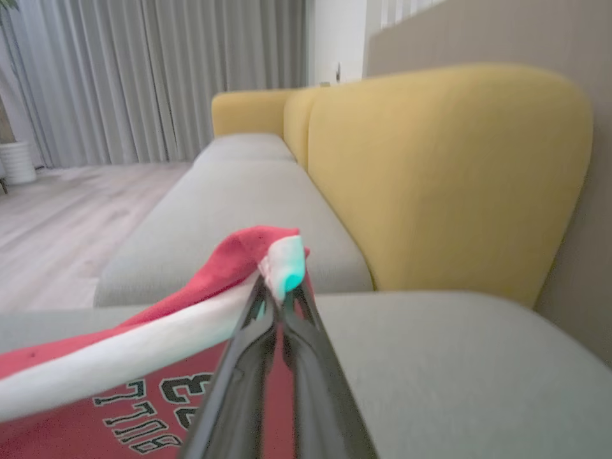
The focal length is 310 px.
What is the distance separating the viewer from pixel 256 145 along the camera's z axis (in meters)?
2.013

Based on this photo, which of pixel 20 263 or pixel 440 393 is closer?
pixel 440 393

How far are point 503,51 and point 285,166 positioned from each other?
2.754 feet

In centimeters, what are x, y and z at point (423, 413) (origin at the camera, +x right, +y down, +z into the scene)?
(10.7, 16.7, 28.3)

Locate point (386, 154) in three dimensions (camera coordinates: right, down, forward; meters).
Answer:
(0.149, -0.140, 0.624)

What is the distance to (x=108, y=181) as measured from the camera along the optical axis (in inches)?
103.93

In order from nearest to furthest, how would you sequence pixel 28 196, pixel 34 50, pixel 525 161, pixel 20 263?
pixel 525 161, pixel 20 263, pixel 28 196, pixel 34 50

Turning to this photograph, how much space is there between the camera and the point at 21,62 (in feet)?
9.392

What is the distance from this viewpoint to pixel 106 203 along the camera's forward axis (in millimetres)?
2060

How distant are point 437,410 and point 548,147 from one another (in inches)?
17.26

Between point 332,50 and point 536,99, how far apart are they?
6.720 feet

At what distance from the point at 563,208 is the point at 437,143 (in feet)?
0.805

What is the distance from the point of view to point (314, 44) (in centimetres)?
290.9

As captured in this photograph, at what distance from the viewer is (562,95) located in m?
0.504

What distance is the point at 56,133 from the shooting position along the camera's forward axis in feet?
10.271

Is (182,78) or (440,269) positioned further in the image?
(182,78)

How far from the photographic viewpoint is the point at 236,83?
3.300 metres

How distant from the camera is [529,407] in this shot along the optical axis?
29.5 centimetres

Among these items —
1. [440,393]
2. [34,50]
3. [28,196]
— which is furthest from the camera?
[34,50]

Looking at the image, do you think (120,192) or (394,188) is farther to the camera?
(120,192)

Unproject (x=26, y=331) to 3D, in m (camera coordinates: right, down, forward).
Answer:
(-0.366, 0.133, 0.365)

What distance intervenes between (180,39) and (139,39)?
388 mm

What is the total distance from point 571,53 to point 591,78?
0.070 m
